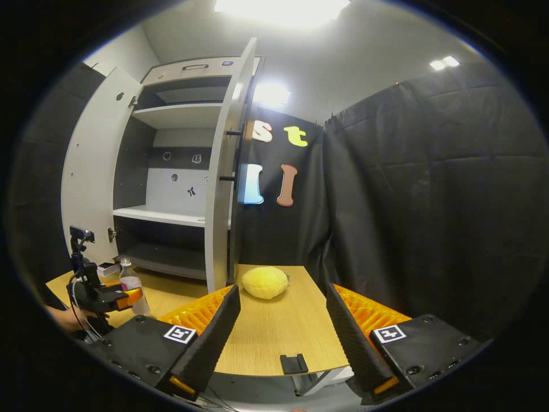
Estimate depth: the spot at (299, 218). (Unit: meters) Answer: About 1.302 m.
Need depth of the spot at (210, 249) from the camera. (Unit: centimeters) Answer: The camera is 31.3 cm from the spot at (210, 249).
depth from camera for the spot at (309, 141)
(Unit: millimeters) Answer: About 1440 mm.
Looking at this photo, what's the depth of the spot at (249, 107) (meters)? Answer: Around 0.493 m.
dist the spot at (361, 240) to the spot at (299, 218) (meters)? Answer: My estimate is 0.484 m.
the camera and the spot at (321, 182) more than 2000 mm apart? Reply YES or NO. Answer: NO
